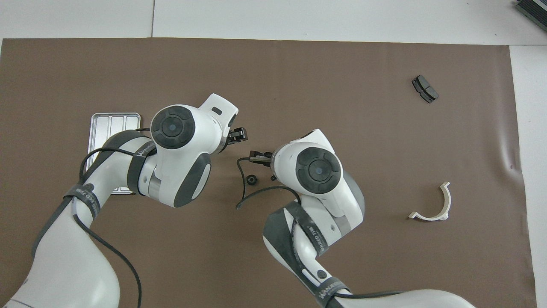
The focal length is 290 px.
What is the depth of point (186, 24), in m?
0.938
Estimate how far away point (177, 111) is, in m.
0.467
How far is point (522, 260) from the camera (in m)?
0.850
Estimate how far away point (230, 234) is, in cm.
85.0
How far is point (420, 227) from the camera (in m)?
0.854
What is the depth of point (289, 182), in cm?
47.5
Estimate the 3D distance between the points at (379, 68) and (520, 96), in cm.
44.2
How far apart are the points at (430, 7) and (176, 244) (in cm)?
109.2
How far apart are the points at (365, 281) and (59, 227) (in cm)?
75.0
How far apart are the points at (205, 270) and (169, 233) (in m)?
0.150
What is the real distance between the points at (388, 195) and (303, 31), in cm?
57.4
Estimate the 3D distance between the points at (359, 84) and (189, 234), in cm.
68.5
